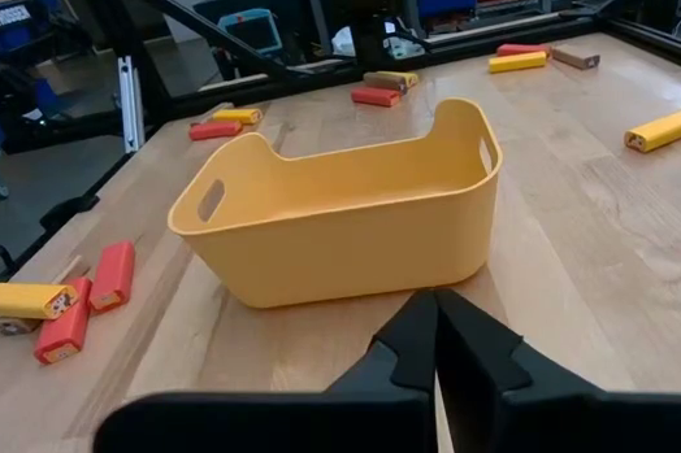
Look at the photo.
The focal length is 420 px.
the depth at the red block at (x=115, y=269)? Reply in plain English. Answer: Approximately 334 millimeters.
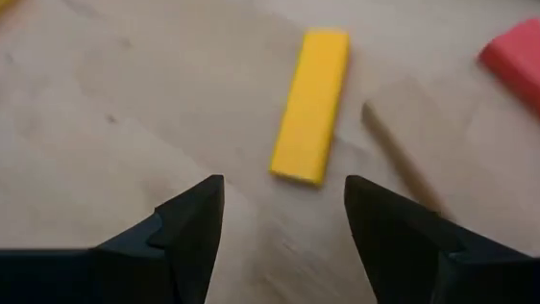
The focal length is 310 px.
the depth at the red block at (x=522, y=55)? Reply in plain English. Answer: Approximately 125 millimeters.
